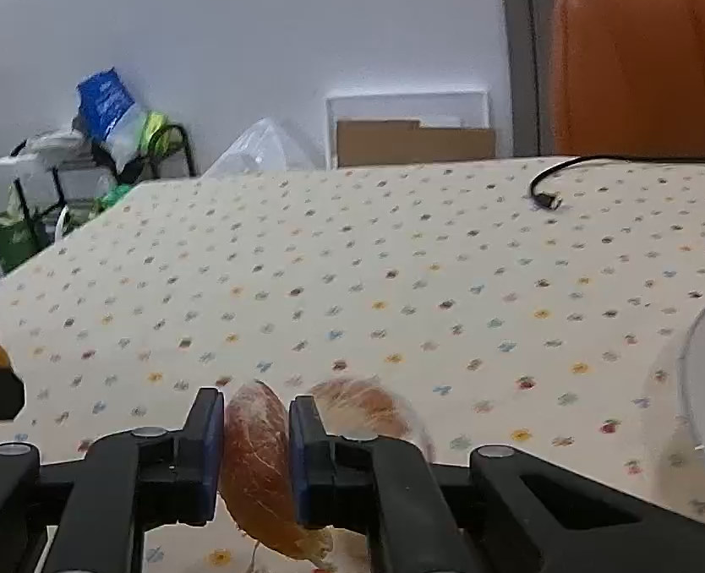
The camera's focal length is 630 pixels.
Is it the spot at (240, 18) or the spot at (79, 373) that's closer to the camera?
The spot at (79, 373).

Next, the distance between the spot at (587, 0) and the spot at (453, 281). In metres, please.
0.390 meters.

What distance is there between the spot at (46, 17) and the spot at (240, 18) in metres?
0.736 meters.

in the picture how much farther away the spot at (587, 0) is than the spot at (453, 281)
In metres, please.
0.202 meters.

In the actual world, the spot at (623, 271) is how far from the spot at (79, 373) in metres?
0.308 meters.

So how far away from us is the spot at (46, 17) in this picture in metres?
1.824 meters.

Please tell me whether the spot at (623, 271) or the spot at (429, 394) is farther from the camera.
The spot at (623, 271).

